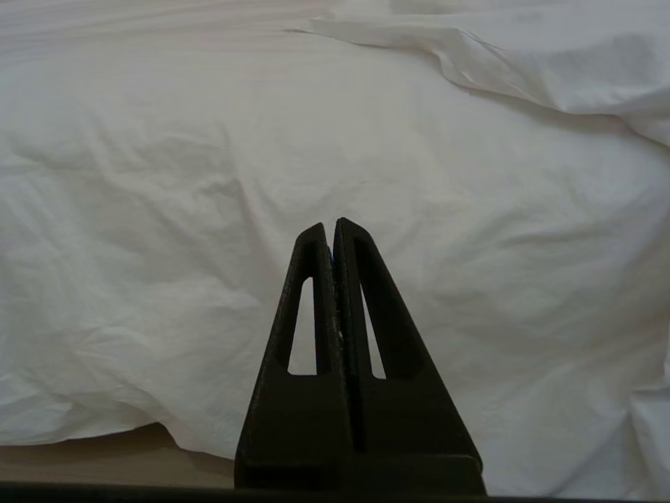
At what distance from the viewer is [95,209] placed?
42.9 cm

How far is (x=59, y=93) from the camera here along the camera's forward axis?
43.9 cm

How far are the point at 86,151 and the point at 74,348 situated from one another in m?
0.20

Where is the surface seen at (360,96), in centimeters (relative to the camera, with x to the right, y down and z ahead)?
(2.4, -15.0, 44.8)

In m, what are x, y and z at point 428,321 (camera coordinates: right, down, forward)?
(0.085, 0.064, 0.432)

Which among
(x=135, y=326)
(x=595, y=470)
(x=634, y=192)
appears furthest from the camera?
(x=595, y=470)

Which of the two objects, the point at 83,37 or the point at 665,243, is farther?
the point at 83,37

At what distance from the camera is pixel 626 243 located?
418mm

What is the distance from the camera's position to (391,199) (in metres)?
0.42

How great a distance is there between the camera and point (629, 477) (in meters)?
0.52

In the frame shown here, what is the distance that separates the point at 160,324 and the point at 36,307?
0.444ft

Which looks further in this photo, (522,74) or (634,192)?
(522,74)

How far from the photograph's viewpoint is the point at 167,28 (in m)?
0.58

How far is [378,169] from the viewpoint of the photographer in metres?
0.42

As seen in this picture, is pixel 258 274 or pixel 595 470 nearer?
pixel 258 274

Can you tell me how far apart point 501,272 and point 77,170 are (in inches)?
16.27

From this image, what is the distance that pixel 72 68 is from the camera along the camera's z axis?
0.47 metres

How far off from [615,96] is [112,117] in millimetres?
465

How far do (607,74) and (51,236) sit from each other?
540 millimetres

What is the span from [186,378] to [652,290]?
0.45m

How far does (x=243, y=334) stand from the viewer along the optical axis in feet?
1.51

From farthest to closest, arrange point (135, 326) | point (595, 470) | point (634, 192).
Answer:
point (595, 470) > point (135, 326) > point (634, 192)

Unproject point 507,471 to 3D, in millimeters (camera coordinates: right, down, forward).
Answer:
(192, 247, 526)
